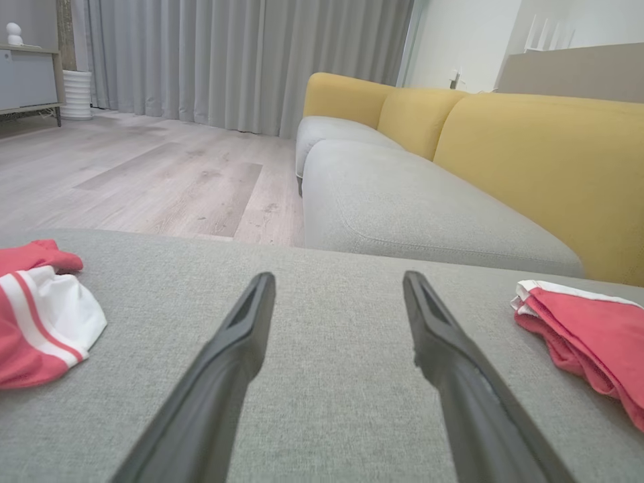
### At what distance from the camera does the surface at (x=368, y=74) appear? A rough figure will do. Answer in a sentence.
The distance between the lens and the surface at (x=368, y=74) is 3.3 m.

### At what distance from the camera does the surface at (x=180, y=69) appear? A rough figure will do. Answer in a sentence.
The distance between the lens and the surface at (x=180, y=69) is 3.1 m.

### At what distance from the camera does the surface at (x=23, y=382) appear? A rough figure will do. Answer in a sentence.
The distance between the lens and the surface at (x=23, y=382) is 0.2 m.

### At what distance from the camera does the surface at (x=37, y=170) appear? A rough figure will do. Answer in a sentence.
The distance between the lens and the surface at (x=37, y=170) is 1.5 m.

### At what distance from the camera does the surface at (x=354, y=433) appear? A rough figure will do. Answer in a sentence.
The distance between the lens and the surface at (x=354, y=433) is 0.2 m.

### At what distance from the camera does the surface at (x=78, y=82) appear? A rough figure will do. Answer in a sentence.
The distance between the lens and the surface at (x=78, y=82) is 2.5 m.

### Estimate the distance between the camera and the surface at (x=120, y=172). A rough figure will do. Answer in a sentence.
From the viewpoint of this photo, the surface at (x=120, y=172) is 1.7 m away.

